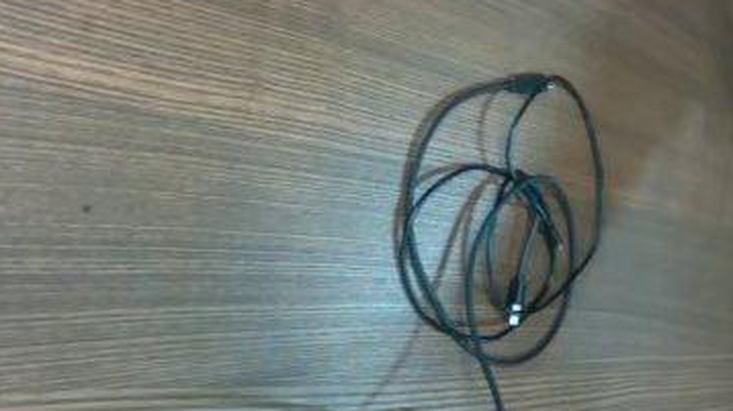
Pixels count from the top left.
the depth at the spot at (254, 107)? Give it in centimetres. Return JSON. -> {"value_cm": 30.9}
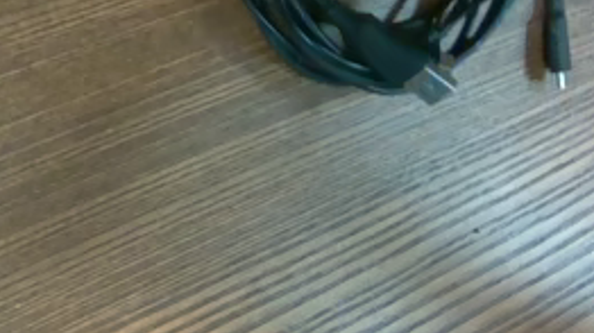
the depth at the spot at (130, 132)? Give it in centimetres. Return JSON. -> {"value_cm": 23.7}
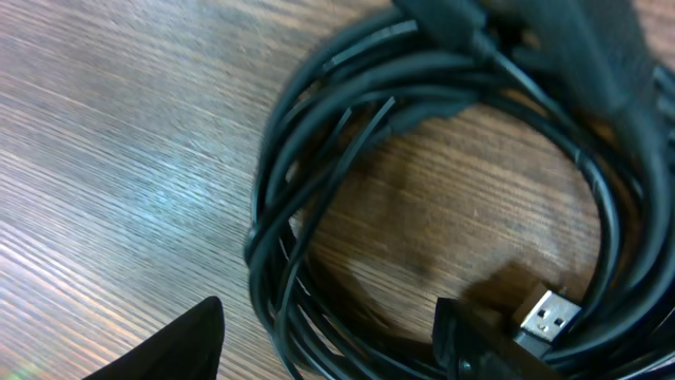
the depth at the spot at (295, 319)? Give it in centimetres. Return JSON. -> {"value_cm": 11.0}
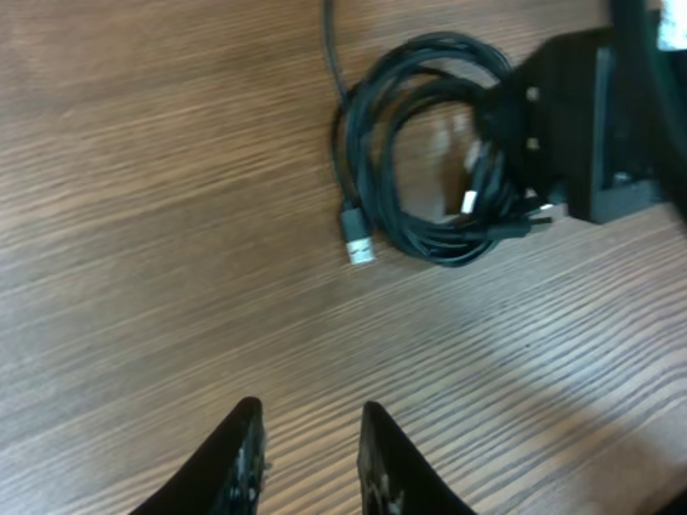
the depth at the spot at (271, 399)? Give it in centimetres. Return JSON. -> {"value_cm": 24.5}
